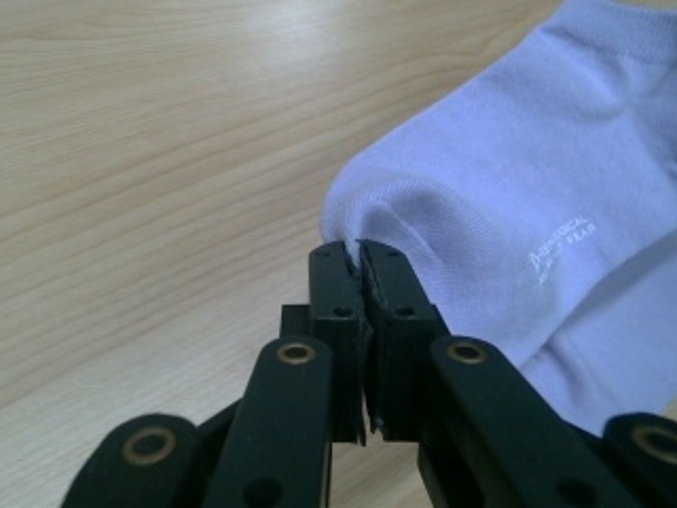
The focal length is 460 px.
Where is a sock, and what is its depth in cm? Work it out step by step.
Position in the image: (582, 149)
Opposite edges: (473, 79), (621, 262)
Size in pixels = √((621 - 473)² + (262 - 79)²) = 235 px
Physical size ≈ 7.9 cm
Depth = focal length × physical size / size in pixels = 460 × 7.9 / 235 = 15.5 cm
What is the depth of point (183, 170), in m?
0.208
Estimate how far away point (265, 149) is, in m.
0.219
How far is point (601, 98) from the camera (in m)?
0.160
